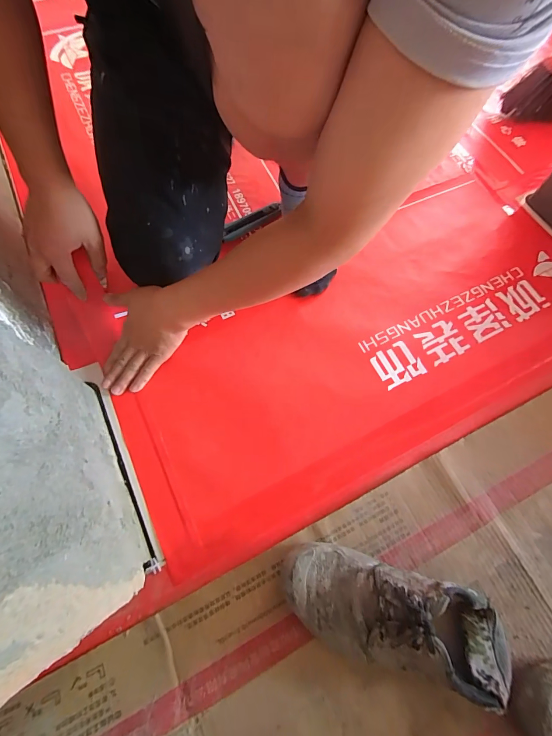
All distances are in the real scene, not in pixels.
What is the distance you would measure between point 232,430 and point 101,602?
0.777 ft

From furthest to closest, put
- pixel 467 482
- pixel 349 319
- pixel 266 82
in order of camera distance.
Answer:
1. pixel 349 319
2. pixel 467 482
3. pixel 266 82

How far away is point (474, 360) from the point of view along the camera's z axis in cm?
53.3

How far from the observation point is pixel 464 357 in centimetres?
53.3

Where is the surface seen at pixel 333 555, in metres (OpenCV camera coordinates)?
(0.066, 0.215, 0.374)

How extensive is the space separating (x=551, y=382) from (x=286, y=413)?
17.08 inches

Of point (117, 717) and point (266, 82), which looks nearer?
point (266, 82)

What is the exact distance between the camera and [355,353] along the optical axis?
527 millimetres

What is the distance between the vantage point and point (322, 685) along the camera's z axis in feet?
1.199

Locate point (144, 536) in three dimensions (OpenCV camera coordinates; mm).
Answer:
(-168, 214, 414)

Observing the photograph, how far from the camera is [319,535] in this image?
16.47 inches

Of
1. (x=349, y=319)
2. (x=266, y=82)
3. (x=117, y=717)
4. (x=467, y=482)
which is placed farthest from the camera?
(x=349, y=319)

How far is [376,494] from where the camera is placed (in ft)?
1.443

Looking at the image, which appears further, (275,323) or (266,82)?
(275,323)

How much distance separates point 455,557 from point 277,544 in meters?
0.226

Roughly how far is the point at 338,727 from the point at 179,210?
62.2 centimetres

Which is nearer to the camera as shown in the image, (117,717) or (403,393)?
(117,717)

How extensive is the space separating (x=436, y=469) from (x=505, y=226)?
0.520m

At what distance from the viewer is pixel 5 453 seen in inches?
9.27

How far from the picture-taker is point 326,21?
0.161m

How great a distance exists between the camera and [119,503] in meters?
0.389

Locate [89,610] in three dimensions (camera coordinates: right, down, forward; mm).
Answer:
(-142, 185, 248)

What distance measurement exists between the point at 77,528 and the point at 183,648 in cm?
21.1
